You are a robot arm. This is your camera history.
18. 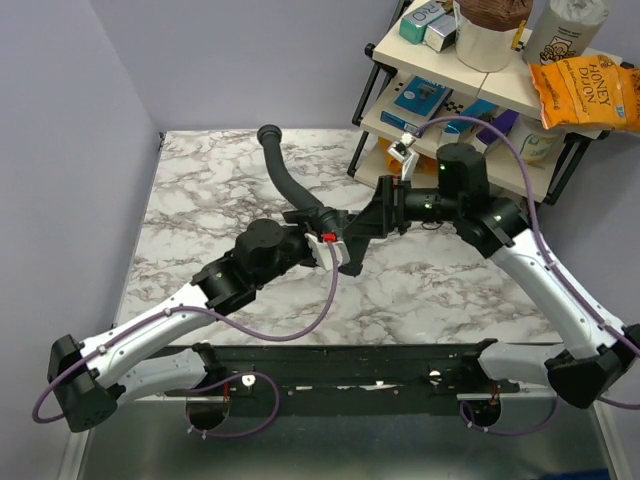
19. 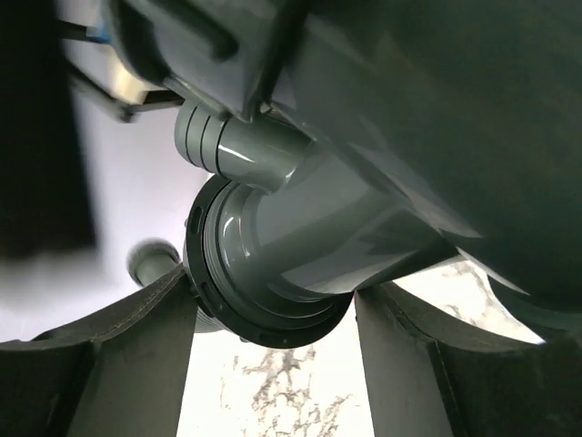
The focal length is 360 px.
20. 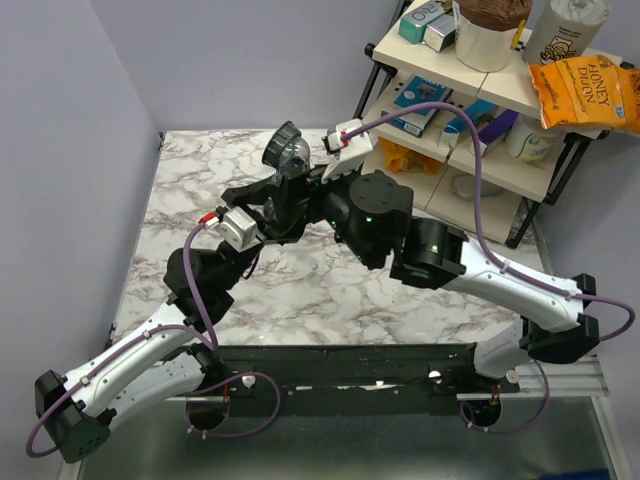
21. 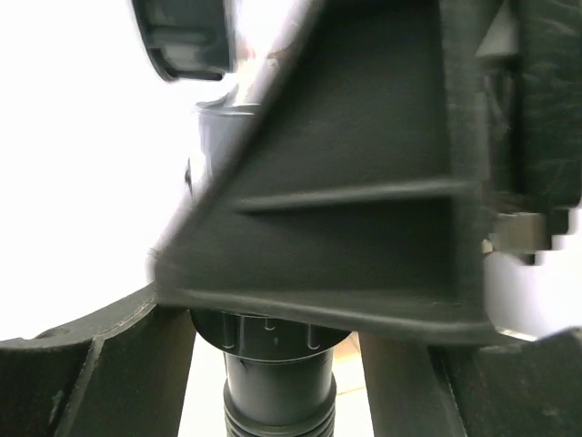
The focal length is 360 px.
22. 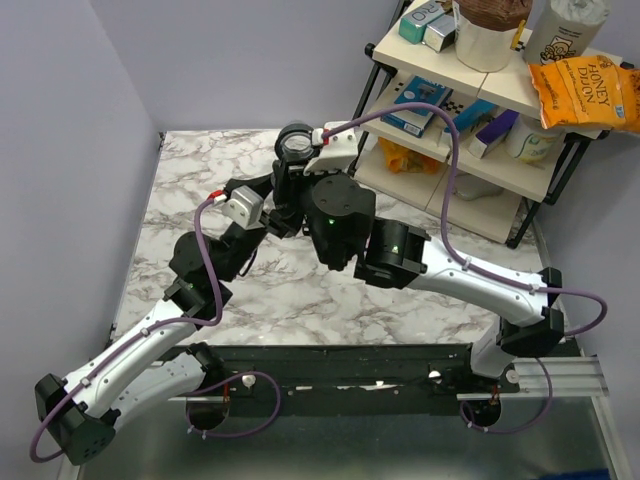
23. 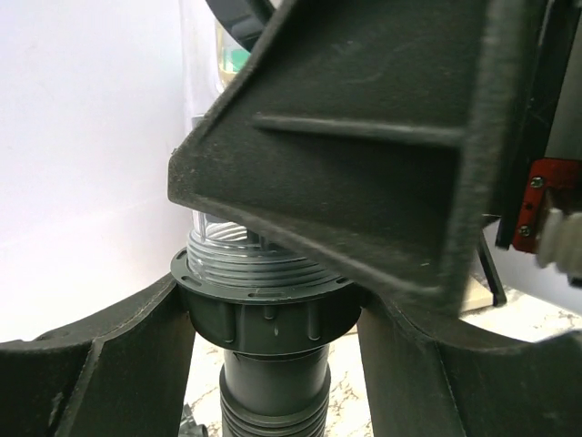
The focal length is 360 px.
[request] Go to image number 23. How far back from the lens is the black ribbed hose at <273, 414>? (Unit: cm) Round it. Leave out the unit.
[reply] 12
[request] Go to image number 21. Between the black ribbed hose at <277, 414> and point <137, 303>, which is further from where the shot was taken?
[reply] black ribbed hose at <277, 414>
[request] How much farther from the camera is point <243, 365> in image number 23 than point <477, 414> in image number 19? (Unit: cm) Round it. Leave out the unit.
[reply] 6
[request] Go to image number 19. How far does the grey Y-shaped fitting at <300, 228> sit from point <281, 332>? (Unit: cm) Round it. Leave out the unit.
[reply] 4
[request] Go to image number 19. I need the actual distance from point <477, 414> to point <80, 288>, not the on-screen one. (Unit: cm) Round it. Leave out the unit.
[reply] 66
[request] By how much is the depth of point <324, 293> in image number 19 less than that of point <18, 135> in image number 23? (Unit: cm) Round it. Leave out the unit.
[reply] 41
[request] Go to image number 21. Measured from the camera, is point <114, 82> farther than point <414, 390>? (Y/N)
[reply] Y
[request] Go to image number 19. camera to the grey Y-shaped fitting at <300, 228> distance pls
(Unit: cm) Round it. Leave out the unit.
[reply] 8
